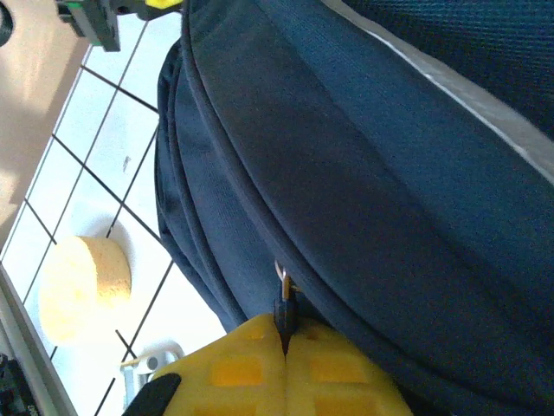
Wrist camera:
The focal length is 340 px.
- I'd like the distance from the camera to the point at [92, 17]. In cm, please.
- approx. 16.9 centimeters
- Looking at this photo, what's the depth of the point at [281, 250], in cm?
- approx. 8.2 centimeters
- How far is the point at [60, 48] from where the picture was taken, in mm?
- approx. 481 millimeters
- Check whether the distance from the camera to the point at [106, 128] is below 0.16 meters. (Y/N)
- N
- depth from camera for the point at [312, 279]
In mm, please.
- approx. 77 millimeters
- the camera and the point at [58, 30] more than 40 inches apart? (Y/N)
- N
